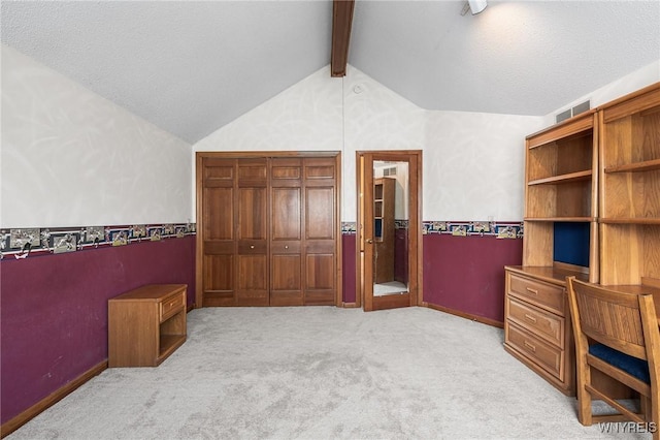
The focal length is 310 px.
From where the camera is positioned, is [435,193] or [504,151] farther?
[435,193]

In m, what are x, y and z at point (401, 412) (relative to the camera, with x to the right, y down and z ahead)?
(0.46, 1.24, 2.00)

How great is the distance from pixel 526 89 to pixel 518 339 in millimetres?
2353

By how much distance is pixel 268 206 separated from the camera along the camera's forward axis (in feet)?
14.5

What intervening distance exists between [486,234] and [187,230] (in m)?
3.84

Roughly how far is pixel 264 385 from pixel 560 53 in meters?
3.46

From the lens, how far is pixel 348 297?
4375mm

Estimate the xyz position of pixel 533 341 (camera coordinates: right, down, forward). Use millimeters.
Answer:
(1664, 990, 2529)

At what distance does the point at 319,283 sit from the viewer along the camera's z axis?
4.43 m

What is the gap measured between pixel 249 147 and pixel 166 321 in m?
2.47

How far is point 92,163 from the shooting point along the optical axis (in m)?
2.54

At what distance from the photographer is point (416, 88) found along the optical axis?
13.1ft

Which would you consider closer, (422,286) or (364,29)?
(364,29)

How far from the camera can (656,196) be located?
211 cm

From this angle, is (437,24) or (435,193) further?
(435,193)

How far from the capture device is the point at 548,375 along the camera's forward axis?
2.33m

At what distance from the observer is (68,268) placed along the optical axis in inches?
90.7

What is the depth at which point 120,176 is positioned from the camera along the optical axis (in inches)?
113

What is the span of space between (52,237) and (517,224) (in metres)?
4.27

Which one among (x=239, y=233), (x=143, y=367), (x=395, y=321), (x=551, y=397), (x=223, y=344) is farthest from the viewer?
(x=239, y=233)

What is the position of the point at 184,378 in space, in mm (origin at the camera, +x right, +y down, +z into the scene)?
(-1143, 1240, 2426)

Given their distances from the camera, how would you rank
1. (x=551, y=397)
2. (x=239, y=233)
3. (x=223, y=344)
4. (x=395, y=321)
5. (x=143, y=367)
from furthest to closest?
(x=239, y=233), (x=395, y=321), (x=223, y=344), (x=143, y=367), (x=551, y=397)

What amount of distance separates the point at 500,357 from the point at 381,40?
351 centimetres
